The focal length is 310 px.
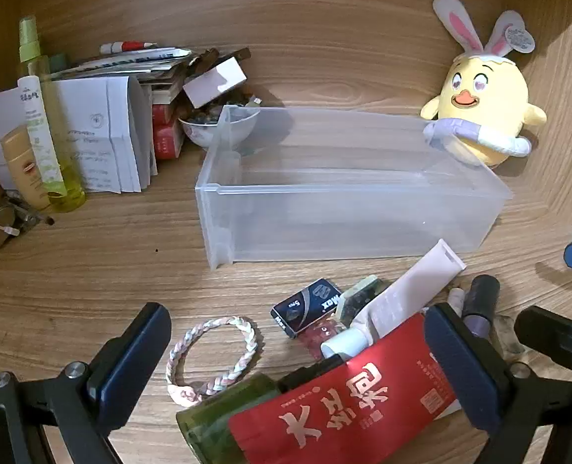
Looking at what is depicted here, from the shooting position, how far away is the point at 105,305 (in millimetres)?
203

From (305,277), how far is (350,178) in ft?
0.532

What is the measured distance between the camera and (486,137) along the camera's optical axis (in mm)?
316

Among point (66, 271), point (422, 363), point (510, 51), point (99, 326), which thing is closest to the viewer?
point (422, 363)

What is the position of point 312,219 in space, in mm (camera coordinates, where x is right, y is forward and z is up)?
(19, 216, 9)

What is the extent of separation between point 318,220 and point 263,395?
0.127 meters

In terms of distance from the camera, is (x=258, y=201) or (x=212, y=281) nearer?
(x=258, y=201)

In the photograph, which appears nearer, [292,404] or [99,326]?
[292,404]

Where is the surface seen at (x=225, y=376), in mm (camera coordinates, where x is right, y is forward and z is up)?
(-38, 171, -89)

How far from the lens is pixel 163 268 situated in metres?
0.237

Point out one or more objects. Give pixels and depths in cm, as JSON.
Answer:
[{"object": "bowl", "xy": [219, 129], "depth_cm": 25.7}, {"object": "dark small box", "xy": [308, 308], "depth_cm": 20.7}, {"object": "yellow plush chick", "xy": [486, 112], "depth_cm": 32.1}, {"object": "green bottle", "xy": [219, 429], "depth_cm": 11.4}, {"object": "red foil pouch", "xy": [343, 424], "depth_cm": 11.9}, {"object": "pink tube", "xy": [412, 290], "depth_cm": 20.6}]

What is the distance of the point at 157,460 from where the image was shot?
12.6 cm

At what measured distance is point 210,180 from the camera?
0.660 ft

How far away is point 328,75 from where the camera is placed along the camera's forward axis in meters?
0.408

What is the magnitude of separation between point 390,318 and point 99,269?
9.30 inches

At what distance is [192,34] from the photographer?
338 millimetres

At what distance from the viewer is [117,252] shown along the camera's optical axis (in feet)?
0.807

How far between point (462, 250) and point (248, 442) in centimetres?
25.1
